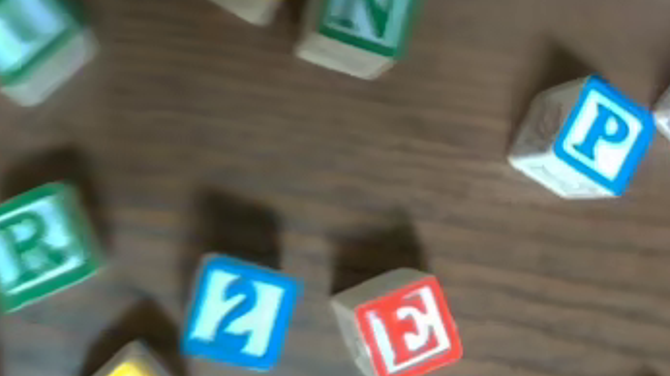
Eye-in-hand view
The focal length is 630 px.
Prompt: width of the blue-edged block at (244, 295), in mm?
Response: Approx. 30 mm

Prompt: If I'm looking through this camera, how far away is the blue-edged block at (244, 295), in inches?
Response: Approx. 7.6 in

